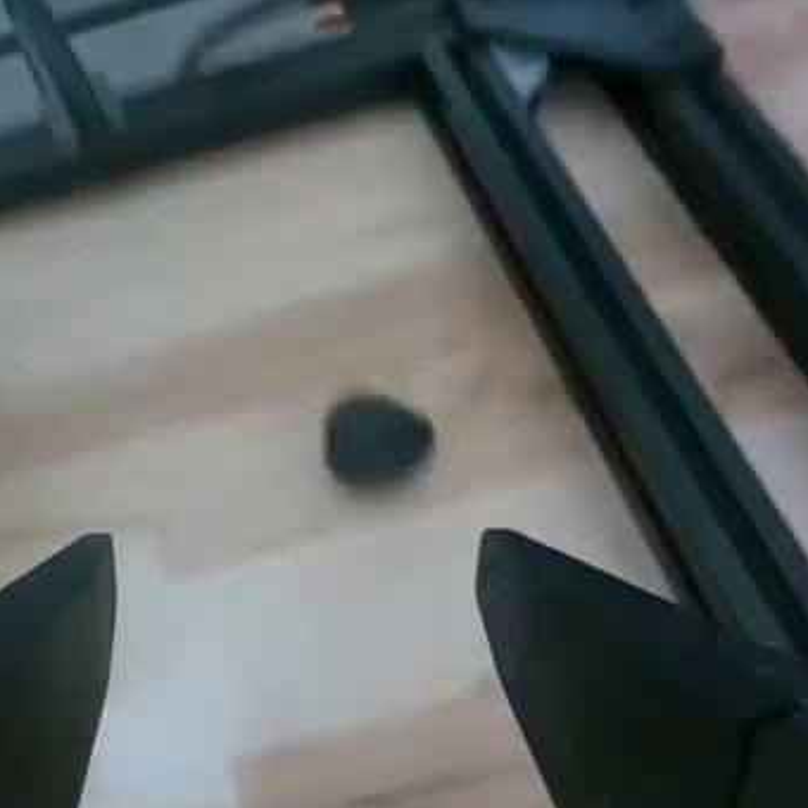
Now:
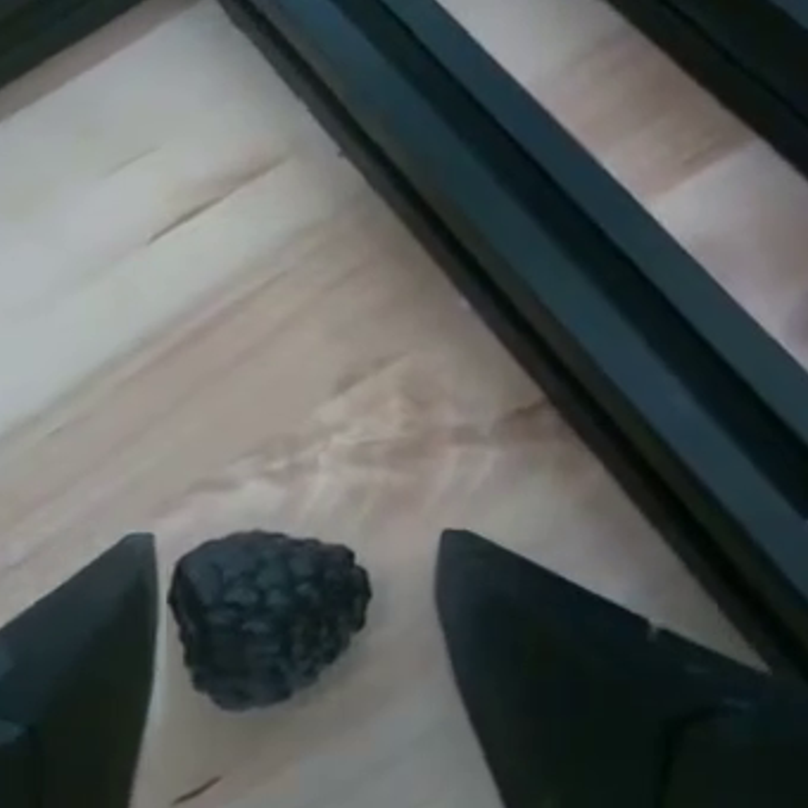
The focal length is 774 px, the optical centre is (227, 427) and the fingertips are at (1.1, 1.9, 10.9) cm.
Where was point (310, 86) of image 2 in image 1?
[468, 181]
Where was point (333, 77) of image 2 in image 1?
[488, 183]
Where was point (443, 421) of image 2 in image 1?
[498, 379]
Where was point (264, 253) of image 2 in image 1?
[415, 267]
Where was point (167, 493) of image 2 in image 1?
[327, 379]
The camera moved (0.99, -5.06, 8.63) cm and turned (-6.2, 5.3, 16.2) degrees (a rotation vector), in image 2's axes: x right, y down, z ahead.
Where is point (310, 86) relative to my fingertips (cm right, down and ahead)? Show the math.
Same point in image 1: (468, 181)
Lens distortion: small
Without the rotation = (468, 181) rotated by (6.2, -5.3, -16.2) degrees = (310, 42)
Parallax in y = 42 - 86 = -44 px
Pixels from centre = 42 - 427 = -385 px
Depth = (focal length × move down - pixels from centre × move ahead) / parallax = (774 × (-5.06) - (-385) × 8.63) / (-44) = (-3916.44 - (-3322.55)) / (-44) = -593.89 / (-44) = 13.5 cm
Right of the camera = (x - centre x) × depth / focal length = (310 - 227) × 13.5 / 774 = 1.4 cm
Down from the camera = (y - centre y) × depth / focal length = (86 - 427) × 13.5 / 774 = -5.9 cm
From the fingertips = (right, down, depth) - fingertips = (1.4, -5.9, 13.5) - (1.1, 1.9, 10.9) = (0.3, -7.8, 2.6) cm
Between the fingers? no
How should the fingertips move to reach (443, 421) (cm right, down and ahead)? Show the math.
Same point in image 1: (498, 379)
Lens distortion: small
Without the rotation = (498, 379) rotated by (6.2, -5.3, -16.2) degrees = (389, 234)
Parallax in y = 234 - 421 = -187 px
Pixels from centre = 234 - 427 = -193 px
Depth = (focal length × move down - pixels from centre × move ahead) / parallax = (774 × (-5.06) - (-193) × 8.63) / (-187) = (-3916.44 - (-1665.59)) / (-187) = -2250.85 / (-187) = 12.0 cm
Right of the camera = (x - centre x) × depth / focal length = (443 - 227) × 12.0 / 774 = 3.3 cm
Down from the camera = (y - centre y) × depth / focal length = (421 - 427) × 12.0 / 774 = -0.1 cm
From the fingertips = (right, down, depth) - fingertips = (3.3, -0.1, 12.0) - (1.1, 1.9, 10.9) = (2.2, -2.0, 1.1) cm
Between the fingers? no
